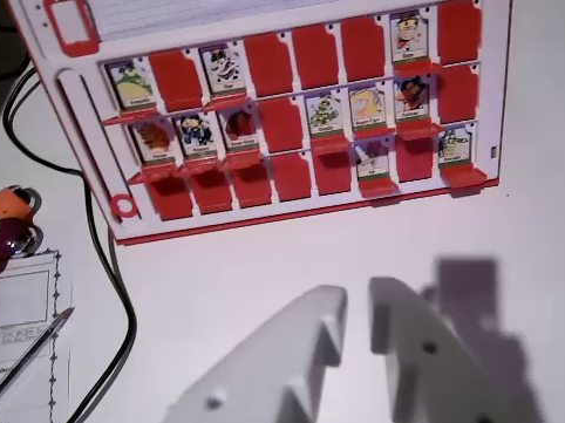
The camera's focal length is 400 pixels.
What does the red board at (x=177, y=80) measure across, in millimetres? A rough figure will do.
28mm
which is deeper the pen or the red board at (x=177, y=80)
the pen
